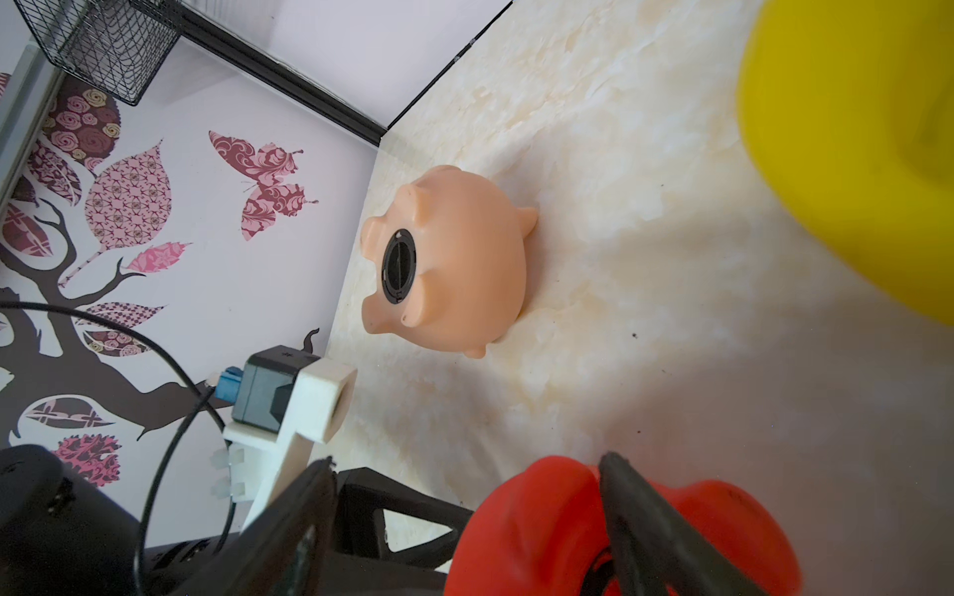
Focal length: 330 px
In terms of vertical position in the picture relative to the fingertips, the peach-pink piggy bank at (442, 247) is further up.
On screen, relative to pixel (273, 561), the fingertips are higher.
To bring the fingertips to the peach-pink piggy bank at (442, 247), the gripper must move 1.4 centimetres to the left, 2.3 centimetres up and 11.3 centimetres forward.
